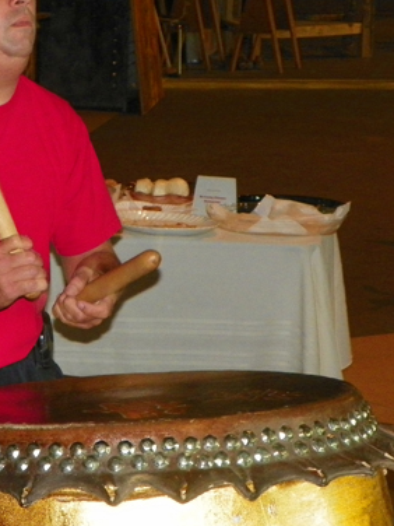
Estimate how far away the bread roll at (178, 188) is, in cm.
649.8
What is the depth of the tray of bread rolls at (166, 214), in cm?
615.1
